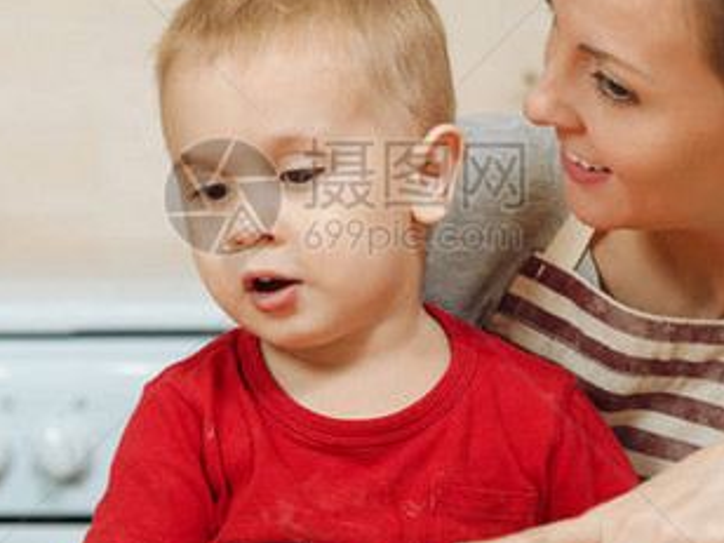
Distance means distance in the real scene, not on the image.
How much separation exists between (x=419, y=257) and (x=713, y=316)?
205mm

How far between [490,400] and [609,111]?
0.16m

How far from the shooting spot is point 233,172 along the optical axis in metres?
0.85

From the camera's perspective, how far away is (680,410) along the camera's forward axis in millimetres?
1036

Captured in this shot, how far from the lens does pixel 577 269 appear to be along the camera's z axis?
1.10m

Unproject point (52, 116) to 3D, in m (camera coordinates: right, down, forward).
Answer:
(-0.36, -0.18, 2.22)

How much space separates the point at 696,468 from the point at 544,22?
261 mm

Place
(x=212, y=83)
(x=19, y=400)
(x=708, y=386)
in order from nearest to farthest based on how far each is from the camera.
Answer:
(x=212, y=83), (x=708, y=386), (x=19, y=400)

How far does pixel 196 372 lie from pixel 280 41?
0.20 metres

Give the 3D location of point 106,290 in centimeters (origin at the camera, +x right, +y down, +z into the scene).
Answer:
(-24, 2, 179)

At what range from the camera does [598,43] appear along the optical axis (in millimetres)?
916

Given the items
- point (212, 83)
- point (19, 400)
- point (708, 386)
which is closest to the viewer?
point (212, 83)

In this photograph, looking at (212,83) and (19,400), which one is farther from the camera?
(19,400)

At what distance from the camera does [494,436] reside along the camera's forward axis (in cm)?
95

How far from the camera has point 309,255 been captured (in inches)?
34.9

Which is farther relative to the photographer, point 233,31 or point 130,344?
point 130,344

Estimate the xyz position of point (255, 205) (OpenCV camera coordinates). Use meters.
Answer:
(-0.05, -0.03, 0.88)

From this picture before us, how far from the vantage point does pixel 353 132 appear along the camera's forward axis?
0.87 m

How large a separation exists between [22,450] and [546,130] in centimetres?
78

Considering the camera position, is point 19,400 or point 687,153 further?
point 19,400

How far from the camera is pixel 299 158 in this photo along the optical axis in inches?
33.7

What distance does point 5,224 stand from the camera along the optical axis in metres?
2.22

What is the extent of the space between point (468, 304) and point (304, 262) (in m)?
0.23
